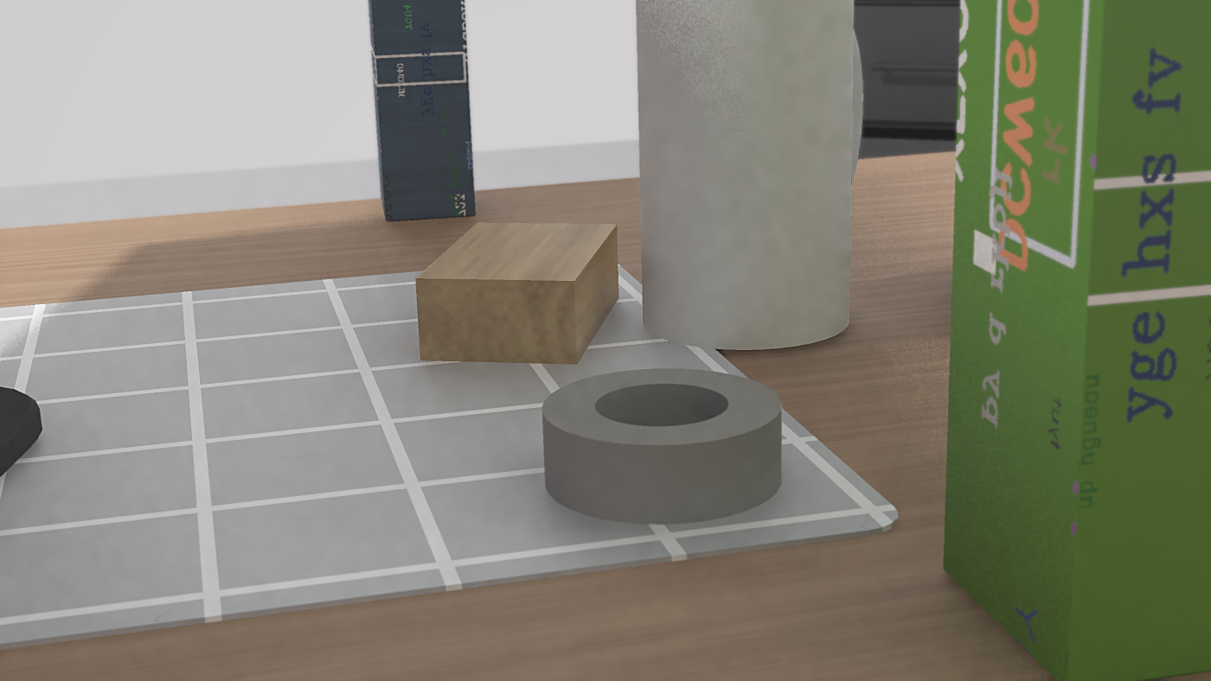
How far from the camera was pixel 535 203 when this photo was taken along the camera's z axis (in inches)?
28.90

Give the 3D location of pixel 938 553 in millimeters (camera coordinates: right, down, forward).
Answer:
(72, 46, 367)

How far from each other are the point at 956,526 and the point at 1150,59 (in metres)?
0.112

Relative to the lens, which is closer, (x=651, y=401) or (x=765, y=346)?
(x=651, y=401)

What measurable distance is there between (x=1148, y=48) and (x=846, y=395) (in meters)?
0.208

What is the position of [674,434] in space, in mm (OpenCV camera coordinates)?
(16, 21, 385)

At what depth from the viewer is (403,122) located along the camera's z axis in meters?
0.695

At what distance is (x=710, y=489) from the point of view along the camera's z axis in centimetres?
38.3

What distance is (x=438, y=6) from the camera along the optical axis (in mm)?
685

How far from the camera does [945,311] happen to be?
0.552 meters

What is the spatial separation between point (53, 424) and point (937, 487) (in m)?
0.237

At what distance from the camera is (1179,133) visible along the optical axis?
281mm

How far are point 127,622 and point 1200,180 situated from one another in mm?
221

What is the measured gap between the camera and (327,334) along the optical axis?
0.541 meters

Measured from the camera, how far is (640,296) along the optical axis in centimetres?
57.5

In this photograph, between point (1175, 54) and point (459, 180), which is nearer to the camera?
point (1175, 54)
